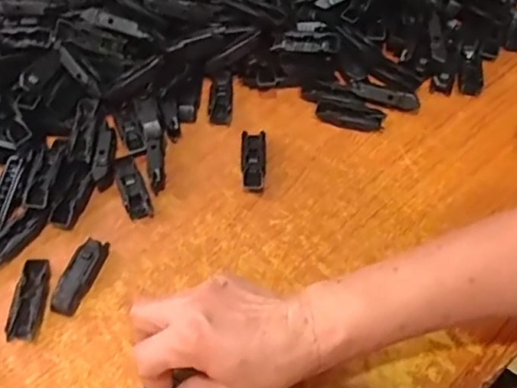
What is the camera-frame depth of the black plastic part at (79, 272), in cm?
43.6
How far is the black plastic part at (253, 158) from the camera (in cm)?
50.1
